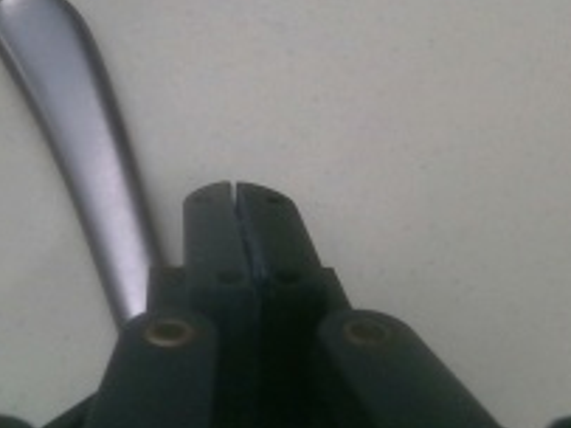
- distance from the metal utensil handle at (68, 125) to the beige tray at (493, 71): 9.2 cm.
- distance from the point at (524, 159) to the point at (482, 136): 1.0 cm.
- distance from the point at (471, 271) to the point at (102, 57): 8.5 cm.
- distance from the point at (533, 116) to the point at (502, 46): 1.7 cm.
